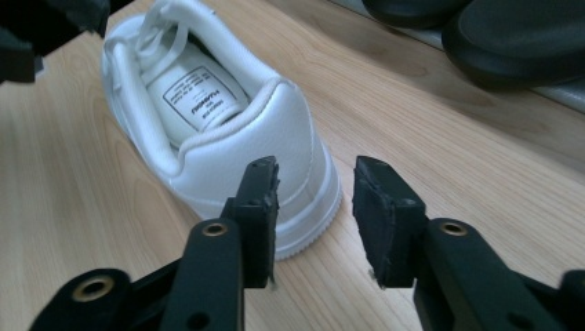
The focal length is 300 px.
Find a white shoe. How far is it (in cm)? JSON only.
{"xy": [210, 115], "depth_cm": 18.6}
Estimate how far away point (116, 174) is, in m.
0.255
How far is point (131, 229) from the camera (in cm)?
22.0
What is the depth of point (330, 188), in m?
0.170
